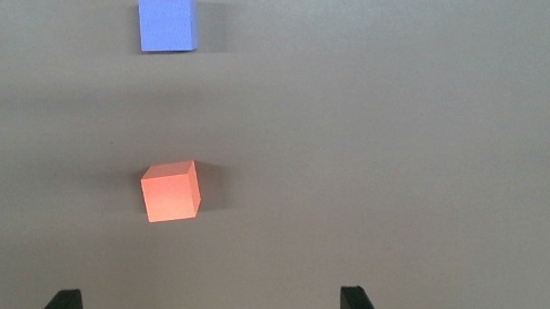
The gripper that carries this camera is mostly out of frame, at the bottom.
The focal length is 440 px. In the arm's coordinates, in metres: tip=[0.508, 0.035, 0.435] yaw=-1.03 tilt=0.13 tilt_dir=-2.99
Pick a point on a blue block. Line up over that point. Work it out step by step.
Blue block: at (168, 27)
Where the gripper would land: (245, 105)
Gap right in the image ≈ -0.087 m
Gap up in the image ≈ 0.102 m
Image right, in the arm's axes = (cos(yaw), sin(yaw)) = (cos(-1.03), sin(-1.03)) = (0.515, -0.857)
Image up, in the arm's axes = (-sin(yaw), cos(yaw)) = (0.857, 0.515)
Move = gap right × image right + gap up × image up = -0.087 × (0.515, -0.857) + 0.102 × (0.857, 0.515) = (0.043, 0.127) m
Target = tip + move = (0.508, 0.035) + (0.043, 0.127) = (0.551, 0.162) m
Length of the move = √(0.043² + 0.127²) = 0.134 m
Lined up before the move (within 0.02 m)? 0.134 ≥ 0.02, so no
